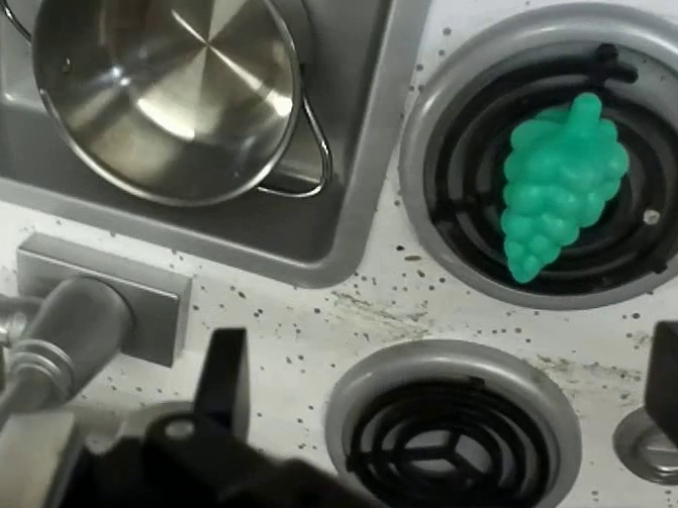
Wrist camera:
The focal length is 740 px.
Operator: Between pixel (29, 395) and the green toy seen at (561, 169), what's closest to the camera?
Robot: That's the green toy seen at (561, 169).
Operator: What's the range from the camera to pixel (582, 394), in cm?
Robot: It's about 37.3 cm away.
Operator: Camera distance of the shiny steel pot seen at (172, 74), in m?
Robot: 0.379 m, roughly.
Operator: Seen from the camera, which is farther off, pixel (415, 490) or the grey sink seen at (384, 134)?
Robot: Pixel (415, 490), it's more distant.
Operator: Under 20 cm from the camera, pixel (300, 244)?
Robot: no
